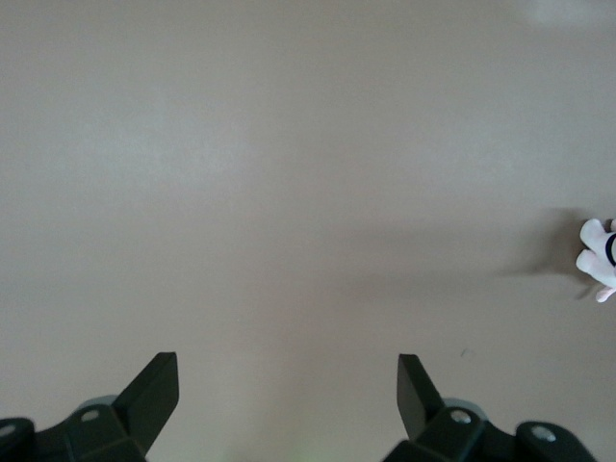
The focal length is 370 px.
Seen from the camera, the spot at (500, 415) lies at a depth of 28 in.
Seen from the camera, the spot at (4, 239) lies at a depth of 24 in.
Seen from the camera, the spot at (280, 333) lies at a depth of 26 in.
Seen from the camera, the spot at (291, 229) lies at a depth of 25 in.
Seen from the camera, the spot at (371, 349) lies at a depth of 26 in.
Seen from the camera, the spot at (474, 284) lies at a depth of 26 in.
